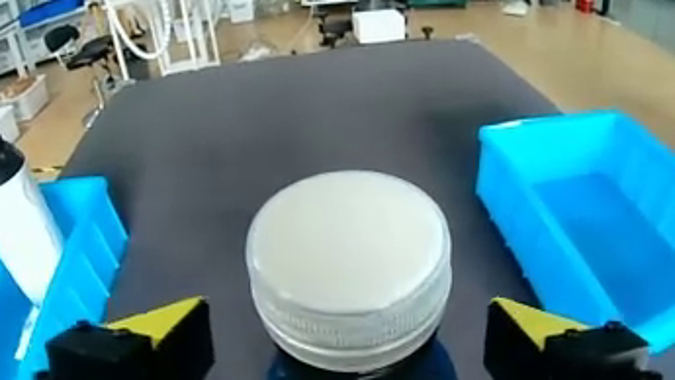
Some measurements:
- From where this photo was taken, how far away is the white cap at (347, 249), in cm? Tell me briefly.
- 7.8 cm or so.
- I'd like to know the width of the white cap at (347, 249). Give it in cm. Tell me briefly.
- Approximately 3.8 cm.
